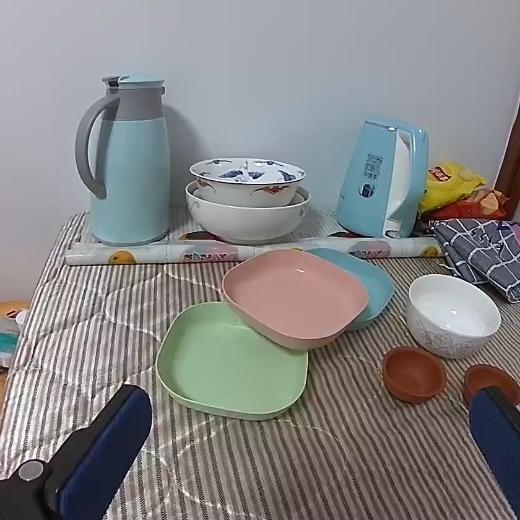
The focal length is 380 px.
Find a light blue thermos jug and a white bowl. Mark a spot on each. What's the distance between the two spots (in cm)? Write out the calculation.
Light blue thermos jug: pixel (126, 183), depth ≈ 46.7 cm
White bowl: pixel (240, 225), depth ≈ 51.1 cm
Difference across the image ≈ 16.7 cm
Depth difference = 51.1 − 46.7 = 4.4 cm
Distance = √(difference across the image² + depth difference²) = √(16.7² + 4.4²) = 17.3 cm
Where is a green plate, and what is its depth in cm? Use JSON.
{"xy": [216, 364], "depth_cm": 36.6}
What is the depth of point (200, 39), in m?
0.501
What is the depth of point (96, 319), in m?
0.387
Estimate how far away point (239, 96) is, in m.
0.582
